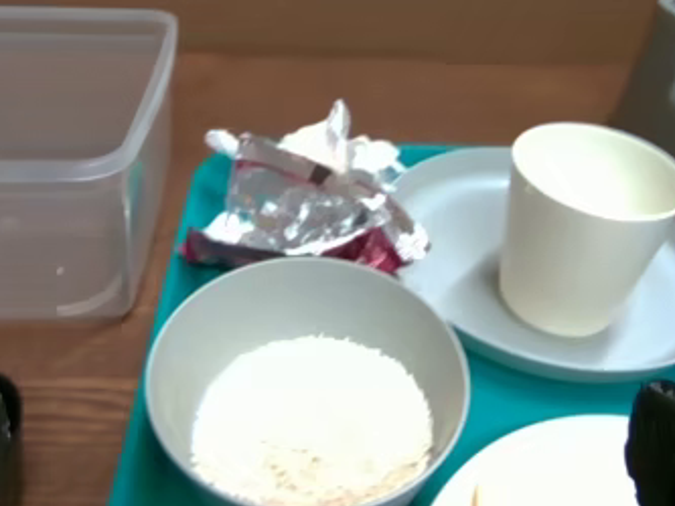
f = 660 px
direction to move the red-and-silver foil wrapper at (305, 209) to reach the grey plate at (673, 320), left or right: right
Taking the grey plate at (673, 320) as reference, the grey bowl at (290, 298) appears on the left side in the photo.
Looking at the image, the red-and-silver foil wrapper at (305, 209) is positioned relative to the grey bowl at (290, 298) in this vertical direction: up.
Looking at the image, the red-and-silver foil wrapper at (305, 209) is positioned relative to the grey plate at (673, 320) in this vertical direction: up.
